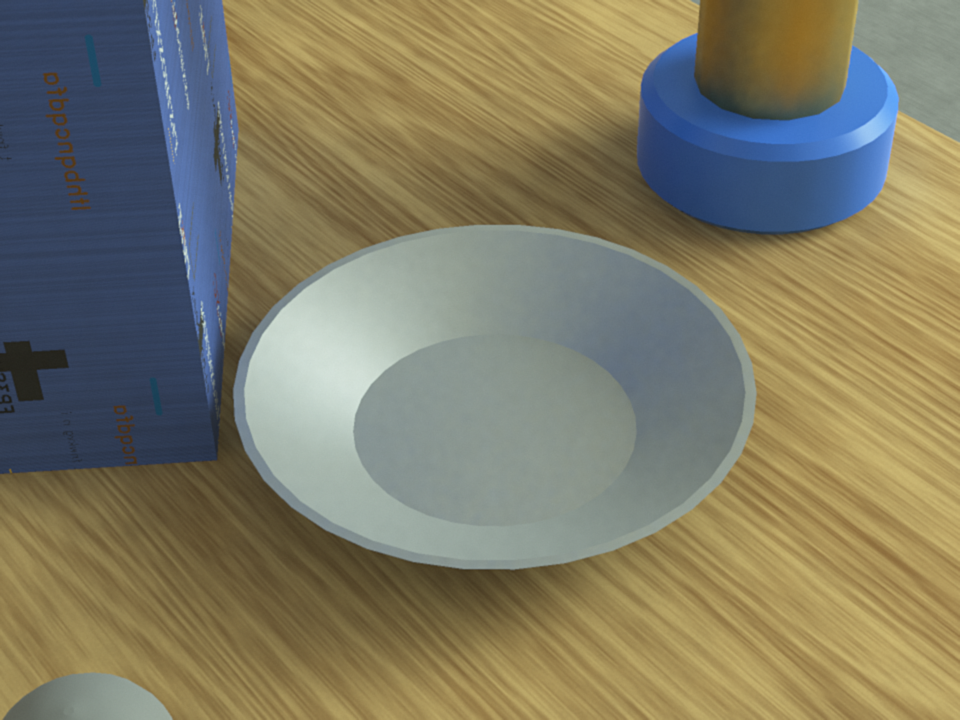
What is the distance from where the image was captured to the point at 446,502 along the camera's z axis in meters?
0.445

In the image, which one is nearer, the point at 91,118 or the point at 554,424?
the point at 91,118

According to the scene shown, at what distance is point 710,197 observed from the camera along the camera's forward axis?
0.535 meters

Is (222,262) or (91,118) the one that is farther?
(222,262)

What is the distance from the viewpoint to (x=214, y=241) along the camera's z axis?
0.491m

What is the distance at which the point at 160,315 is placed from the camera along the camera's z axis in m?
0.429

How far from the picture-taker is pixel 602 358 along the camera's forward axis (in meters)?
0.488

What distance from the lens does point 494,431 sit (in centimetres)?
46.6

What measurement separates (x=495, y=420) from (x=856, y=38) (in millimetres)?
2082

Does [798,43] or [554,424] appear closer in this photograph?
[554,424]

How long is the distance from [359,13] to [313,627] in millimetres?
317

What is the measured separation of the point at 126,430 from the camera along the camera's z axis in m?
0.453

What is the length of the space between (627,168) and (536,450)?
150 mm

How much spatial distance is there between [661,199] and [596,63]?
3.61 inches

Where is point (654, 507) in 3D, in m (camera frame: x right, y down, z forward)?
(0.045, 0.038, 0.423)

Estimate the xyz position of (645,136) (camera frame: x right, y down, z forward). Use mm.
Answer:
(55, -74, 551)

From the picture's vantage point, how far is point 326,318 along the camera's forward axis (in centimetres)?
48.7
